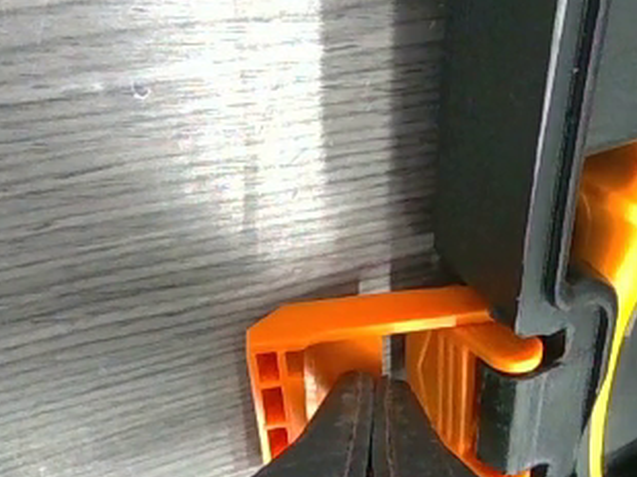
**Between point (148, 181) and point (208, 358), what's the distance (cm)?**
About 3.4 centimeters apart.

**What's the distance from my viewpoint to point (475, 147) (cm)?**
12.2 centimeters or so.

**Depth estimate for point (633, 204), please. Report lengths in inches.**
Approximately 5.3 inches.

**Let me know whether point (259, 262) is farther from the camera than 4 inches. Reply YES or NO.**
YES

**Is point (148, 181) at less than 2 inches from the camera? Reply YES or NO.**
NO

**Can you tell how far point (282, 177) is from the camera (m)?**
Close to 0.129 meters.

